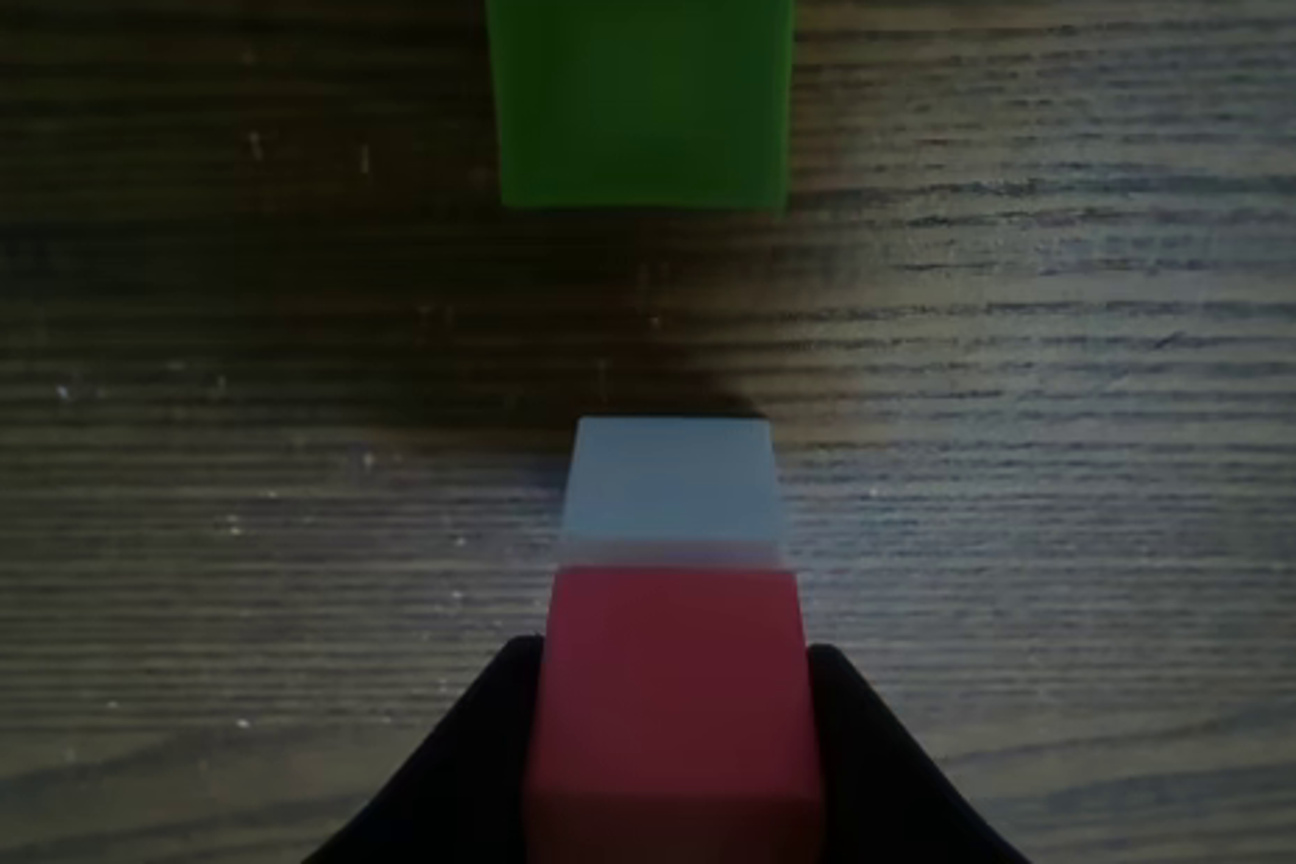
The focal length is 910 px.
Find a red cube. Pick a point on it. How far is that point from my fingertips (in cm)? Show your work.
Where the fingertips would meet: pixel (662, 699), depth ≈ 9.6 cm
Red cube: pixel (670, 776), depth ≈ 7.5 cm
Ahead = object depth - fingertip depth = 7.5 - 9.6 = -2.1 cm
Right of the fingertips ≈ 0.1 cm
Down from the fingertips ≈ -0.1 cm
Distance = √(ahead² + right² + down²) = √((-2.1)² + 0.1² + (-0.1)²) = 2.1 cm
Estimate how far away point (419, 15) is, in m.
0.100
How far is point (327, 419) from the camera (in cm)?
12.4
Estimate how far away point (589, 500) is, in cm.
10.8
